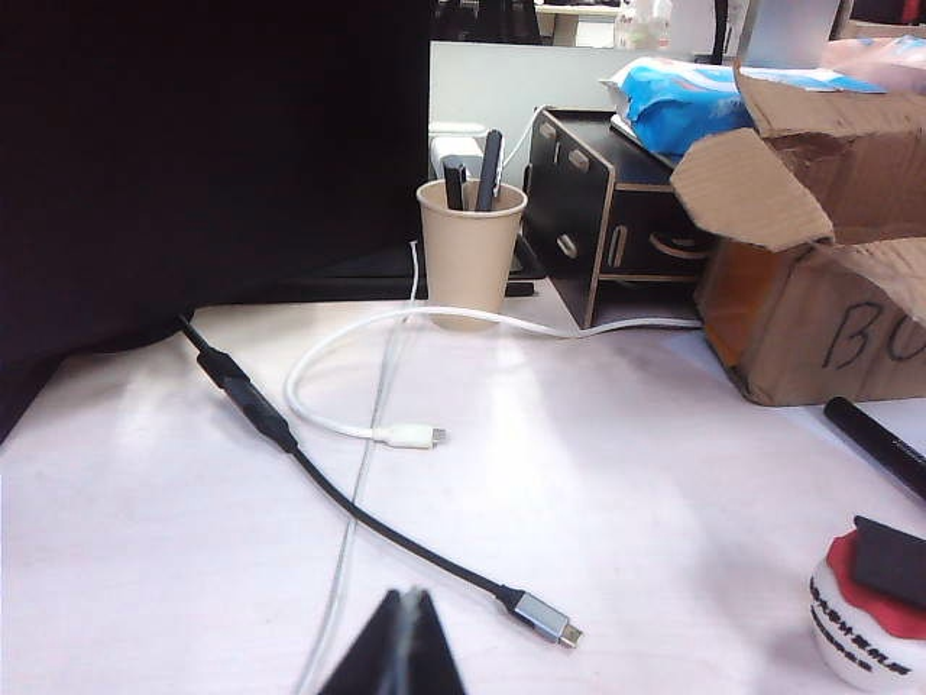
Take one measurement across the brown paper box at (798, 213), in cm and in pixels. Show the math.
Physical size ≈ 19.7 cm
Edge pixels: (798, 90), (798, 403)
Size in pixels = 403 - 90 = 313 px
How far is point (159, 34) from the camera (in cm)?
30.3
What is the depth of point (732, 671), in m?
0.254
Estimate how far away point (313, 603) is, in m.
0.269
